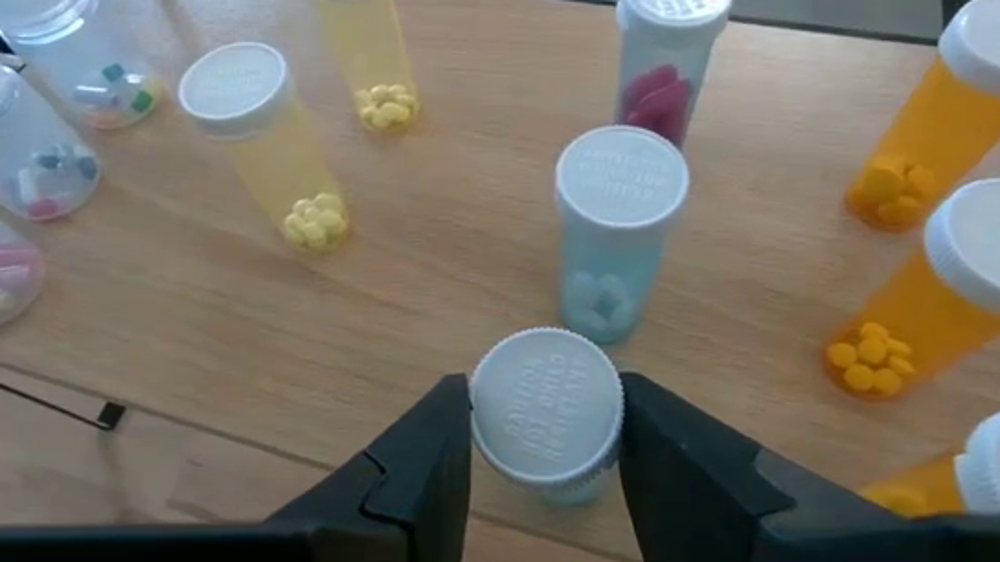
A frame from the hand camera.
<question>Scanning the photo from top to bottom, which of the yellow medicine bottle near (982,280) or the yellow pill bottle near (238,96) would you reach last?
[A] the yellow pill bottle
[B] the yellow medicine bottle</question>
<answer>B</answer>
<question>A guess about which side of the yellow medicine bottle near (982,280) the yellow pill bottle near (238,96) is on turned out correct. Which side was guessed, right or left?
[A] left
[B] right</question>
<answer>A</answer>
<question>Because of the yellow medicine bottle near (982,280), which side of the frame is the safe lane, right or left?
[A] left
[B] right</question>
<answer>A</answer>
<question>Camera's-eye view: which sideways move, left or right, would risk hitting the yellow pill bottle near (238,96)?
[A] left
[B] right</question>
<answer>A</answer>
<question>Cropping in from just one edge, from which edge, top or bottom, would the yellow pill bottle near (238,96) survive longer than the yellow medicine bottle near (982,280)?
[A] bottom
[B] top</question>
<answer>A</answer>
